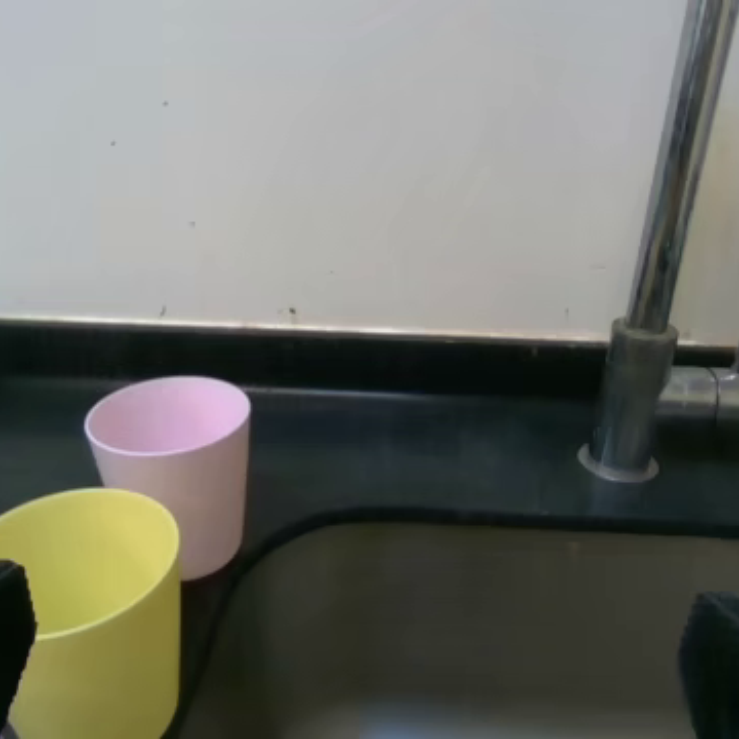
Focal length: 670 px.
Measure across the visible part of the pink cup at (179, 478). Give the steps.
Physical size ≈ 6.6 cm
Endpoints: (101, 478), (245, 478)
Size in pixels = 245 - 101 = 144 px
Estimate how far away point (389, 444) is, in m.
0.452
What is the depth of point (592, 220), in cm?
46.7
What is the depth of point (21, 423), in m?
0.478
